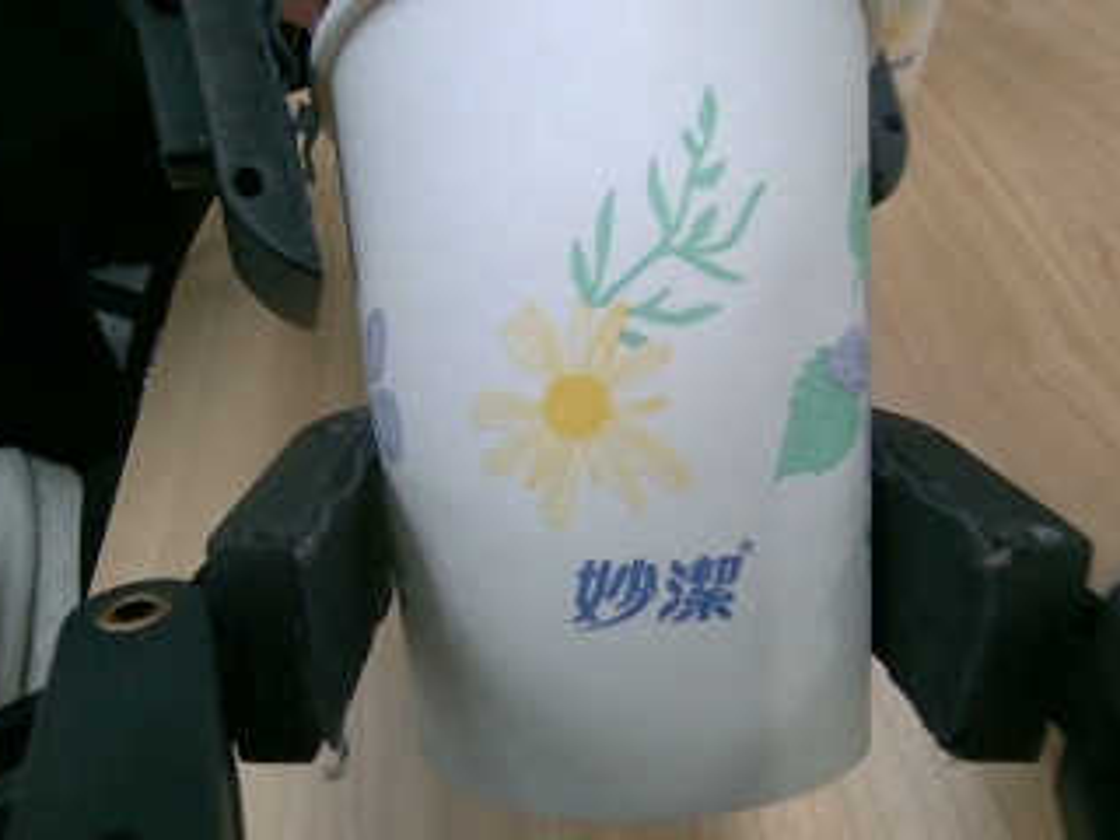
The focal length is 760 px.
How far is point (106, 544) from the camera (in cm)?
25.9
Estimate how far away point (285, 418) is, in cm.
28.0
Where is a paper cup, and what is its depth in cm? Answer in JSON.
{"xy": [603, 166], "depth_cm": 6.8}
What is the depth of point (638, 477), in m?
0.073
